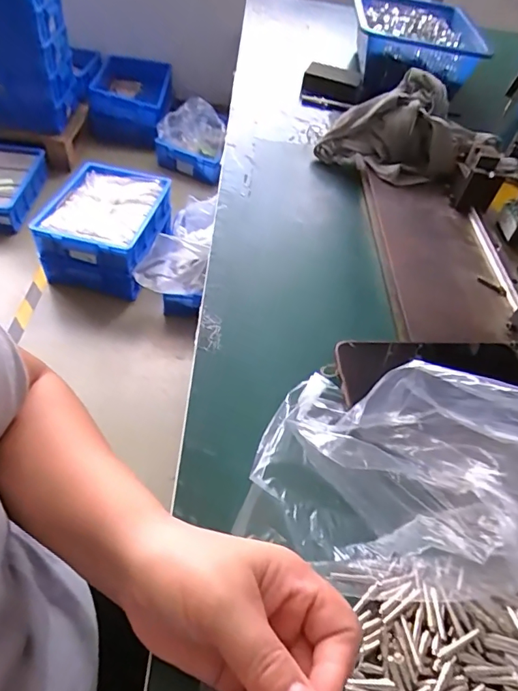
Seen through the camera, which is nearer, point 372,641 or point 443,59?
point 372,641

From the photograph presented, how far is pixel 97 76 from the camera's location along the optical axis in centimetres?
243.4

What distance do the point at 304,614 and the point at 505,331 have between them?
1.087ft

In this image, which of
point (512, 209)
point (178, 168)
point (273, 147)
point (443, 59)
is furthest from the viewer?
point (178, 168)

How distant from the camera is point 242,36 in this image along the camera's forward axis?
151.9 cm

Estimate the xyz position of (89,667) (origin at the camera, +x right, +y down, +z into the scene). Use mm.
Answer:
(-141, 267, 383)

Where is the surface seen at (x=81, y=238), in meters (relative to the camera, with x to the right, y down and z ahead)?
(-0.527, -0.318, 1.371)

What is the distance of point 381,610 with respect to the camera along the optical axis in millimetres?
278

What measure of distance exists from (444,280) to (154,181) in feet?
4.413

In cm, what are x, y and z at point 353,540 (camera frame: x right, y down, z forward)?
(6.3, 13.0, 30.7)

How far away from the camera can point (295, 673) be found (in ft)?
0.654

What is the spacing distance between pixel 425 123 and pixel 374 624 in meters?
0.558

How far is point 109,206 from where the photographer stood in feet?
5.014

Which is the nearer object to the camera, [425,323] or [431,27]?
[425,323]

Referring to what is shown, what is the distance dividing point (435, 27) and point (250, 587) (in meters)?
0.980

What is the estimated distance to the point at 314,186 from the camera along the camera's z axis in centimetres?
61.6

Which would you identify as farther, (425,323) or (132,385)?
(132,385)

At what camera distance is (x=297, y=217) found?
56.1cm

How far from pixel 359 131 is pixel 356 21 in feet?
2.174

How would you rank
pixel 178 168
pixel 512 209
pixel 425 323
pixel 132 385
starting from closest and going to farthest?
pixel 425 323
pixel 512 209
pixel 132 385
pixel 178 168

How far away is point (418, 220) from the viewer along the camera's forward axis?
1.829ft

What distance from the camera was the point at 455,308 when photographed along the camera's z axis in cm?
44.6

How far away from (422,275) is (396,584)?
0.317 m
